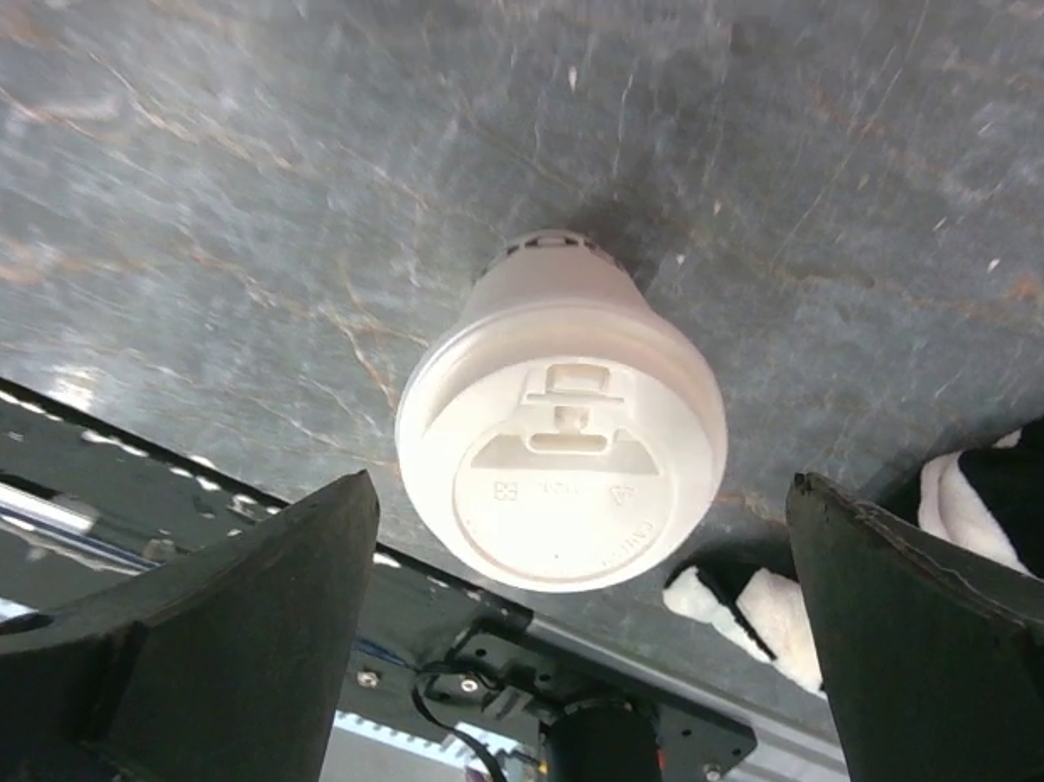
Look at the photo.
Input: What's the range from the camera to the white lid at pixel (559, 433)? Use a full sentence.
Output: The white lid at pixel (559, 433) appears at a camera distance of 0.184 meters.
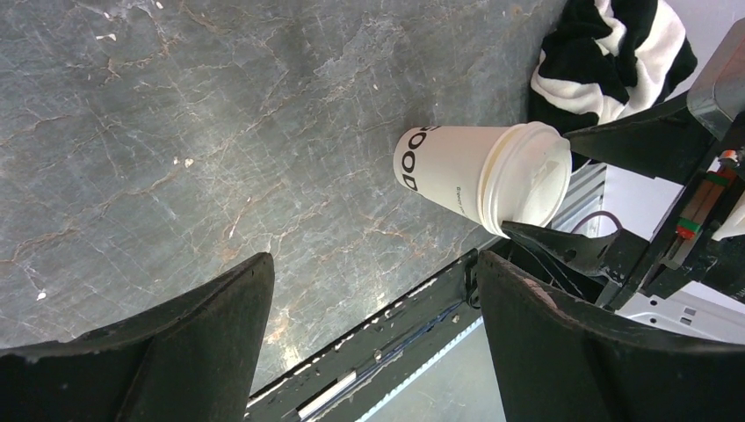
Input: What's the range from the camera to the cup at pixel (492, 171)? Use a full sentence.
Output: The cup at pixel (492, 171) appears at a camera distance of 0.269 meters.
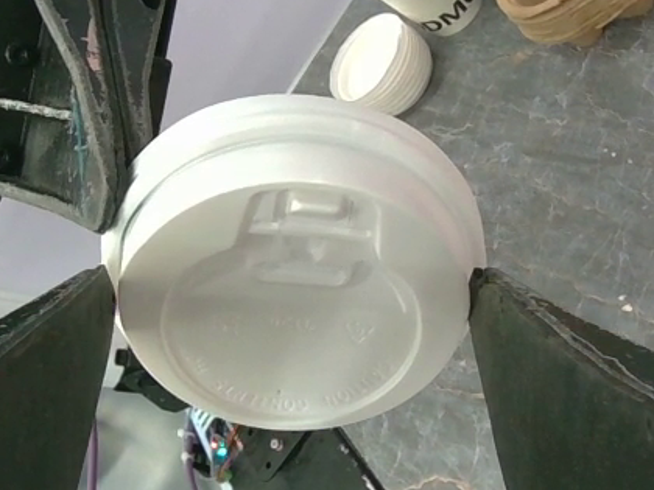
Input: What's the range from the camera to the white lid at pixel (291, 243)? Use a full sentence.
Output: The white lid at pixel (291, 243) appears at a camera distance of 0.138 meters.
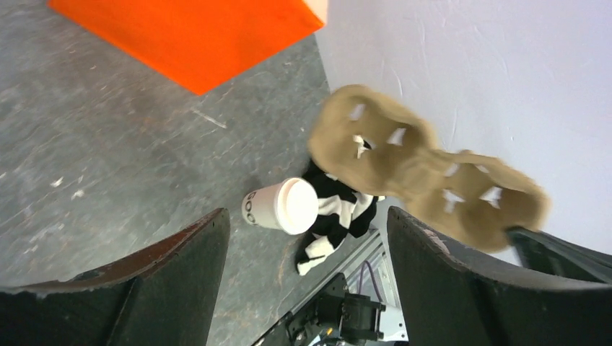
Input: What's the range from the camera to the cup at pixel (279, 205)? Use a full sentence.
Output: The cup at pixel (279, 205) appears at a camera distance of 0.469 meters.
